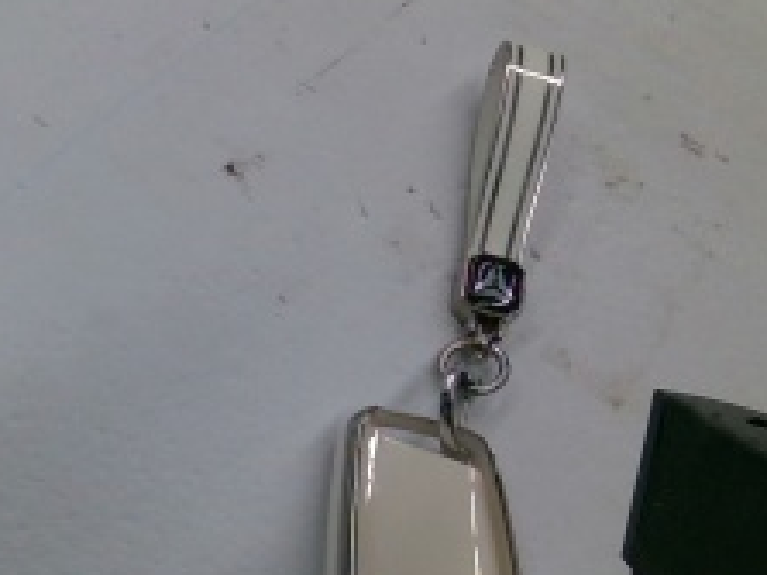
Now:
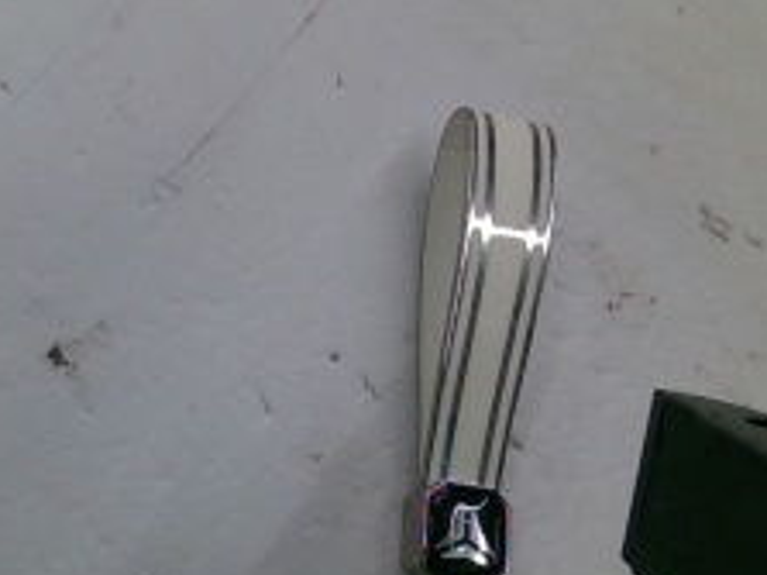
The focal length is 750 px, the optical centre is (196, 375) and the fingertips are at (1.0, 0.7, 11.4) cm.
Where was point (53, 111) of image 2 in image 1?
[236, 41]
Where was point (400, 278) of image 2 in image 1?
[458, 153]
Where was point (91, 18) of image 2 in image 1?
out of view
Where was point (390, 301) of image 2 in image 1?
[450, 165]
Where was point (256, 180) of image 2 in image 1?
[364, 90]
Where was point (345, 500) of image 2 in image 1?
[413, 270]
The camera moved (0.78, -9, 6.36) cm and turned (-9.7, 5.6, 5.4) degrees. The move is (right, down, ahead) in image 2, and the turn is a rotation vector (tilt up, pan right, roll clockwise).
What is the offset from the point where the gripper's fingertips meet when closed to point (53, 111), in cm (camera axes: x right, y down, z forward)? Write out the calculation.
In image 1: (236, 41)
Lens distortion: small
Corrected for the turn = (236, 41) rotated by (9.7, -5.6, -5.4) degrees = (122, -125)
Shift in y = -125 - 111 = -236 px
Pixels from centre = -125 - 375 = -500 px
Depth = (focal length * move down - pixels from centre * move ahead) / shift = (750 * (-9) - (-500) * 6.36) / (-236) = (-6750 - (-3180)) / (-236) = -3570 / (-236) = 15.1 cm
Right of the camera = (x - centre x) * depth / focal length = (53 - 196) * 15.1 / 750 = -2.9 cm
Down from the camera = (y - centre y) * depth / focal length = (111 - 375) * 15.1 / 750 = -5.3 cm
Offset = (right, down, depth) - fingertips = (-2.9, -5.3, 15.1) - (1.0, 0.7, 11.4) = (-3.9, -6.0, 3.7) cm
Between the fingers? no
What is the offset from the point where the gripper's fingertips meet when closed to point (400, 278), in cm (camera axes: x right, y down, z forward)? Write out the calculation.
In image 1: (458, 153)
Lens distortion: small
Corrected for the turn = (458, 153) rotated by (9.7, -5.6, -5.4) degrees = (365, -7)
Shift in y = -7 - 278 = -285 px
Pixels from centre = -7 - 375 = -382 px
Depth = (focal length * move down - pixels from centre * move ahead) / shift = (750 * (-9) - (-382) * 6.36) / (-285) = (-6750 - (-2429.52)) / (-285) = -4320.48 / (-285) = 15.2 cm
Right of the camera = (x - centre x) * depth / focal length = (400 - 196) * 15.2 / 750 = 4.1 cm
Down from the camera = (y - centre y) * depth / focal length = (278 - 375) * 15.2 / 750 = -2.0 cm
Offset = (right, down, depth) - fingertips = (4.1, -2.0, 15.2) - (1.0, 0.7, 11.4) = (3.1, -2.7, 3.8) cm
Between the fingers? no
